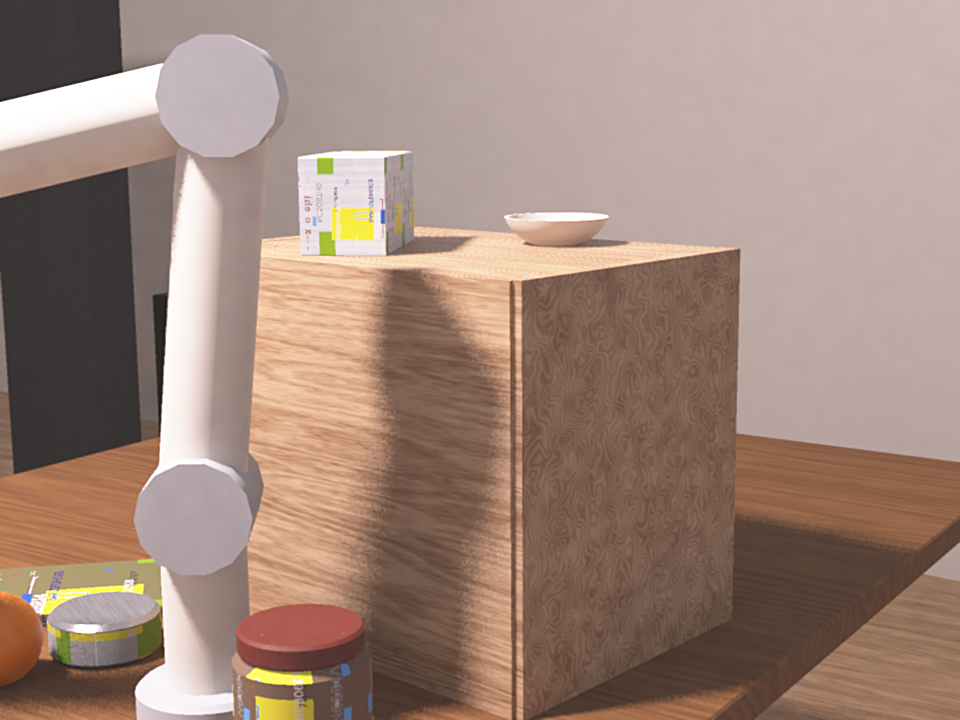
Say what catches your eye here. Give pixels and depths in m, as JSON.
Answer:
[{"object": "can", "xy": [104, 630], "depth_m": 1.075}, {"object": "box", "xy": [355, 203], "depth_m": 1.088}]

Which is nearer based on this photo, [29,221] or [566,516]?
[566,516]

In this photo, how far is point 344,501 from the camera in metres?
1.073

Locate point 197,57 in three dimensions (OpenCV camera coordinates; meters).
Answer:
(-0.169, -0.181, 0.864)

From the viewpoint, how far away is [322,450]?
108.2cm

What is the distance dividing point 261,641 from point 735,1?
2965 millimetres

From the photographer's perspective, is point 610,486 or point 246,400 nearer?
point 246,400

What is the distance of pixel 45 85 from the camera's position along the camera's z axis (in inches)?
132.97

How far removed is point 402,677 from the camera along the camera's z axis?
3.465ft

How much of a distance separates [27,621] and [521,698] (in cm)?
36.2

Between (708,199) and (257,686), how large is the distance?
2952 millimetres

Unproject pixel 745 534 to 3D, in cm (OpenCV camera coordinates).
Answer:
(25.9, 17.0, 140.8)

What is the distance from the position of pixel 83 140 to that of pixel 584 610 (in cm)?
46.7

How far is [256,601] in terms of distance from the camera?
3.811ft

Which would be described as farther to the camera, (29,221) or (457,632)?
(29,221)

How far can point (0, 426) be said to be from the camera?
16.644 feet

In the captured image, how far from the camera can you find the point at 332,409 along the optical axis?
1.068 m

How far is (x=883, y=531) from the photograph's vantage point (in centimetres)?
141.3
